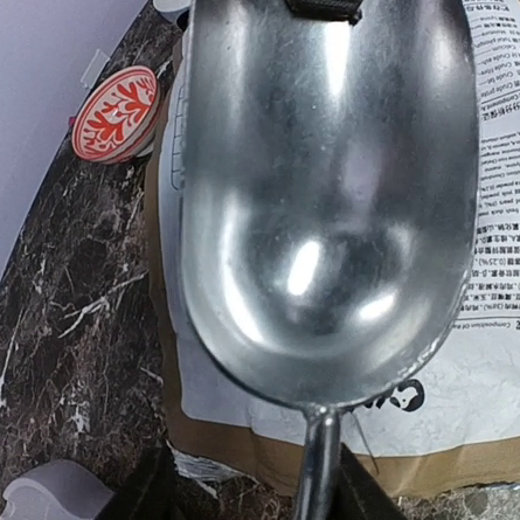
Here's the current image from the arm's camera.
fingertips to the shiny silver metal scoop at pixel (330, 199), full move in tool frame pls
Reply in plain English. The gripper should go 1.8 cm to the right, 6.1 cm up and 2.4 cm forward.
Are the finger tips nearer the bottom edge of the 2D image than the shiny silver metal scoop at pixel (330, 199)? Yes.
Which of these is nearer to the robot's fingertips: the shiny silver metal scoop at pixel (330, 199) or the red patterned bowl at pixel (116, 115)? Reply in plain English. I'd say the shiny silver metal scoop.
